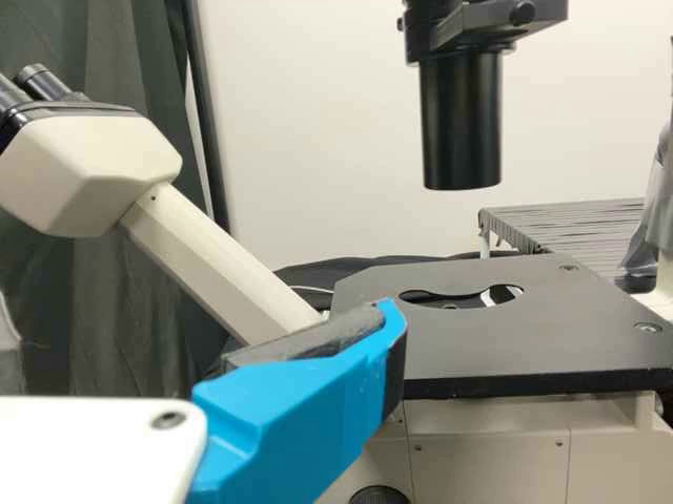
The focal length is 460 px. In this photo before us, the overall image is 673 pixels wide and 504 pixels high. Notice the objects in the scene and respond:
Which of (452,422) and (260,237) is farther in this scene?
(260,237)

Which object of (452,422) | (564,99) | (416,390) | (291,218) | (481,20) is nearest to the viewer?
(481,20)

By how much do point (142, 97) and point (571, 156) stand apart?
40.49 inches

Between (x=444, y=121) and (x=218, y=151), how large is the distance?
109.8 centimetres

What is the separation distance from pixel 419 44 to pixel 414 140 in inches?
38.60

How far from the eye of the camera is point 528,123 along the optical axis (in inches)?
44.81

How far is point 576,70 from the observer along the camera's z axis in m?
1.096

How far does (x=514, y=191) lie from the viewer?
1.185m

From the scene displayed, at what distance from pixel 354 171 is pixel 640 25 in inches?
28.88

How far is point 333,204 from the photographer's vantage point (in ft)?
4.139

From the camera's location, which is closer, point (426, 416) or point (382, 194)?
point (426, 416)

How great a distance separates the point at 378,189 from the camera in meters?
1.235

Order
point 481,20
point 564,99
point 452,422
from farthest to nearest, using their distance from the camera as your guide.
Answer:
point 564,99, point 452,422, point 481,20

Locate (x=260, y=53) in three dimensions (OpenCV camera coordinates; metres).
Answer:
(-0.195, -0.513, 1.183)

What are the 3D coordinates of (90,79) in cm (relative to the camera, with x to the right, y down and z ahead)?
(-50.9, -36.1, 96.2)

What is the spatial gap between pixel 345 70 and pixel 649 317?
1048 mm

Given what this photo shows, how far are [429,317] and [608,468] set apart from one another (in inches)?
5.01

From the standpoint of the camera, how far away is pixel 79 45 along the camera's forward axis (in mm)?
946

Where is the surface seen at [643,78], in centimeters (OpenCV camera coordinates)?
(71.4, -40.8, 108.1)

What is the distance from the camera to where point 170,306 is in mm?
1191

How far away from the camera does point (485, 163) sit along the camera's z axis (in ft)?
0.826

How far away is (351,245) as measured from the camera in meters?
1.289

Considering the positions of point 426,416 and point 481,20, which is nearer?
point 481,20
